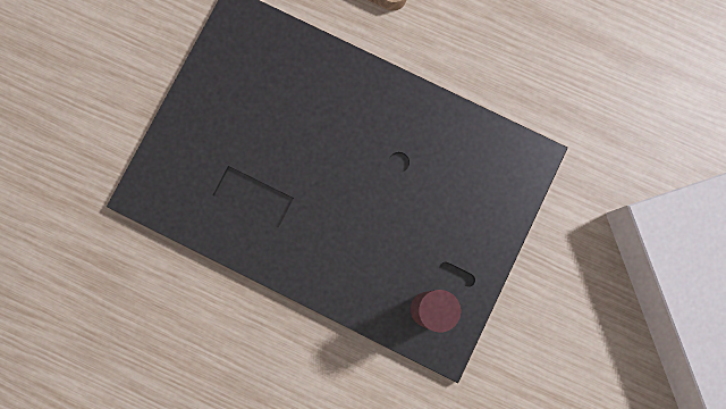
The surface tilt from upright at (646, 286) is 0°.
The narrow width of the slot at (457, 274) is 7 mm.
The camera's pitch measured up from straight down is 7°.
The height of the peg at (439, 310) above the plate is 55 mm.
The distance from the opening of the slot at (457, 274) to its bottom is 6 mm.
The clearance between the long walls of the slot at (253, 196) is 17 mm.
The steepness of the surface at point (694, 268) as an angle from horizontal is 0°.
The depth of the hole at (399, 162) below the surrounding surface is 4 mm.
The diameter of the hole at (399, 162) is 11 mm.
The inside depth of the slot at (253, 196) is 3 mm.
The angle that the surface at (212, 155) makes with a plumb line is 90°.
